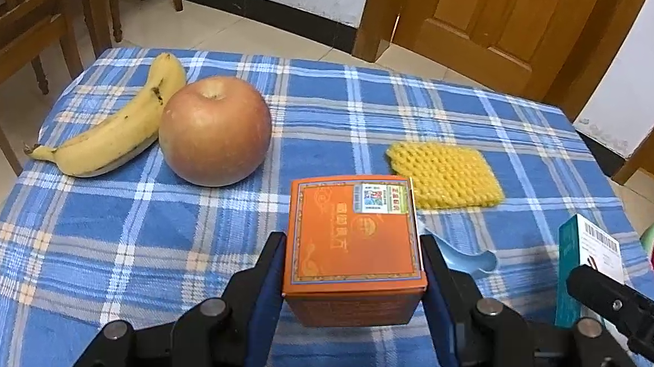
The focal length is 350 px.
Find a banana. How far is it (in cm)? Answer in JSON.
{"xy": [125, 133], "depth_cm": 18.7}
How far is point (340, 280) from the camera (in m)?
0.10
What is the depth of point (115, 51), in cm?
28.9
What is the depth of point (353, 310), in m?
0.11
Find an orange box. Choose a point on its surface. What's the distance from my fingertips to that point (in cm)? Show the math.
Where the fingertips would meet: at (356, 243), depth ≈ 13.1 cm
Orange box: at (352, 242), depth ≈ 10.6 cm
Forward = object depth − fingertip depth = 10.6 − 13.1 = -2.5 cm
Right of the fingertips ≈ -0.1 cm
Down from the fingertips ≈ -0.7 cm
Straight-line distance = √(forward² + right² + down²) = √((-2.5)² + (-0.1)² + (-0.7)²) = 2.6 cm
